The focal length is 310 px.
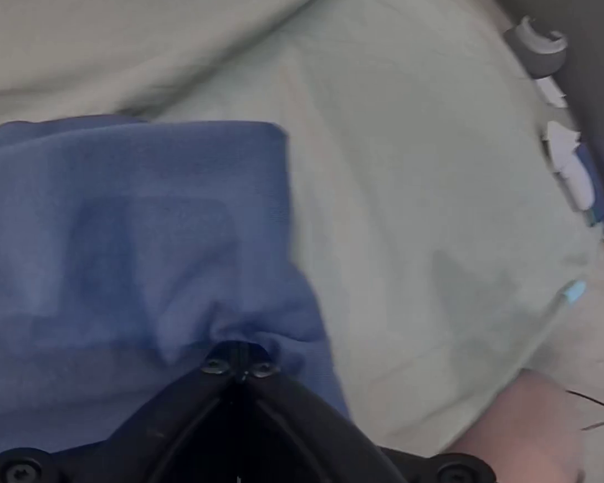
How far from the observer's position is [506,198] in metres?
0.234

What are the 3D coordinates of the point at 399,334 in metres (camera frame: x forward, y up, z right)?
(0.155, -0.048, 0.051)

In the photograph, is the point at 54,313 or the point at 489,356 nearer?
the point at 54,313

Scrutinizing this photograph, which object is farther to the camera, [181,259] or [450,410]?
[450,410]

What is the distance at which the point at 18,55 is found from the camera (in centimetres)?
9.2

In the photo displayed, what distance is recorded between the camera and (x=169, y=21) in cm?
13.3

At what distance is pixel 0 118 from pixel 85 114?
0.042m

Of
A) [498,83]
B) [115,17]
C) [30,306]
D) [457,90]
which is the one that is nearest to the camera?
[30,306]

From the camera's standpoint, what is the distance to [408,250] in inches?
6.56

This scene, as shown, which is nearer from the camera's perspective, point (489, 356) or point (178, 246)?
point (178, 246)

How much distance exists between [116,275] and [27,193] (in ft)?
0.151

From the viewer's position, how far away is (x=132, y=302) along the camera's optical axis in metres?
0.103

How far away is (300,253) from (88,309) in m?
0.090

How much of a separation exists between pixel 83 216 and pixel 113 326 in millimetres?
43

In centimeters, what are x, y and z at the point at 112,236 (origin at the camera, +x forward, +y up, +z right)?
(9.7, 0.1, -6.6)

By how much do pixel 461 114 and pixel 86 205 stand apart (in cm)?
26.7

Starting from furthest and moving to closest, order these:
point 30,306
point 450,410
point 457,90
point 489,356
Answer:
point 457,90
point 489,356
point 450,410
point 30,306

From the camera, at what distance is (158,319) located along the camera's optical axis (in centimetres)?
10.5

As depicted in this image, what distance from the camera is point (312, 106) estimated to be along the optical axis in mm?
160

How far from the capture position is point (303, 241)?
0.140 metres

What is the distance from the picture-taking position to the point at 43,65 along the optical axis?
0.321 feet

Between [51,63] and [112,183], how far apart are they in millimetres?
83

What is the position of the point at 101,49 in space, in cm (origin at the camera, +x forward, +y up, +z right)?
(11.3, 9.4, -9.6)
